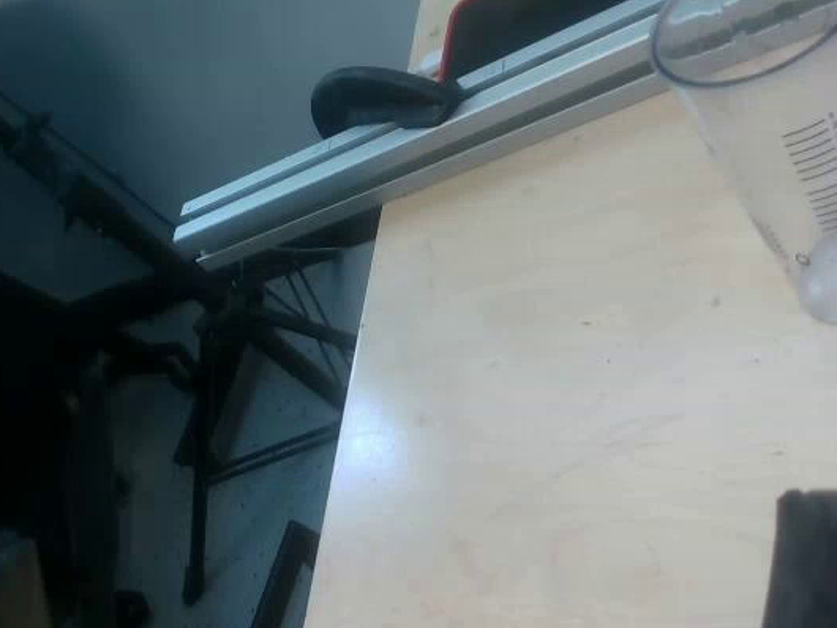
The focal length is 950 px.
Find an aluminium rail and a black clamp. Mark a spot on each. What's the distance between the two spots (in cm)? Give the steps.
Aluminium rail: pixel (484, 117), depth ≈ 43.0 cm
Black clamp: pixel (375, 100), depth ≈ 45.3 cm
Gap across the image ≈ 5.1 cm
Depth gap = 45.3 - 43.0 = 2.3 cm
Total distance = sqrt(gap across the image^2 + depth gap^2) = sqrt(5.1^2 + 2.3^2) = 5.6 cm
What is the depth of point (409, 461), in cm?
37.5
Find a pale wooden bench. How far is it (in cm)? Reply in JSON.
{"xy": [564, 483], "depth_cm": 32.8}
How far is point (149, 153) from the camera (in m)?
1.580
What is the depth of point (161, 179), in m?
1.628
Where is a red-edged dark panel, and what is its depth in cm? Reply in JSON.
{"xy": [547, 0], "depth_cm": 46.1}
